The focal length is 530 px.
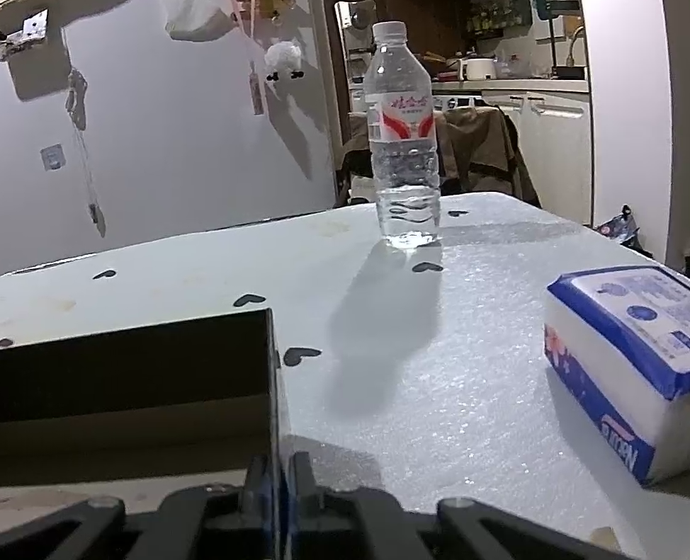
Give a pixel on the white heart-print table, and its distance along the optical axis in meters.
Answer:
(414, 352), 0.316 meters

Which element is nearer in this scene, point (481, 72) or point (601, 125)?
point (601, 125)

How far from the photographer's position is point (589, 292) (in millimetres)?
243

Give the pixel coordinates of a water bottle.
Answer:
(403, 147)

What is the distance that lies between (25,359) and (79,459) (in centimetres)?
5.8

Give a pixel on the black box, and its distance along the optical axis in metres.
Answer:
(130,365), 0.227 metres

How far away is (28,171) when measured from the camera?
105.8cm

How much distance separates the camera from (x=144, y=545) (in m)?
0.065

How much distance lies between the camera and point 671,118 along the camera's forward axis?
51.43 inches

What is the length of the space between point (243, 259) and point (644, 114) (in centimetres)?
148.0

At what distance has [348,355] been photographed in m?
0.320

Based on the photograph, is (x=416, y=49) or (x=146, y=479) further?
(x=416, y=49)

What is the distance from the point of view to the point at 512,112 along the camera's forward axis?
223.0 cm

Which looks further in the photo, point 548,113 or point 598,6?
point 548,113

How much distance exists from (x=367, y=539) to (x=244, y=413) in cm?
17.5

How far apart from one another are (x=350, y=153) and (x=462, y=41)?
8.198 feet

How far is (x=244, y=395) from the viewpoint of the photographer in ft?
0.777

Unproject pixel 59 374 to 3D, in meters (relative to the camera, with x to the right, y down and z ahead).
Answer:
(-0.136, 0.044, 0.223)

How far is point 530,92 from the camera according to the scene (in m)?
2.058

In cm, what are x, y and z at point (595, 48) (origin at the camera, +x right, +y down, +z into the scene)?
(88.4, -81.6, 156.8)
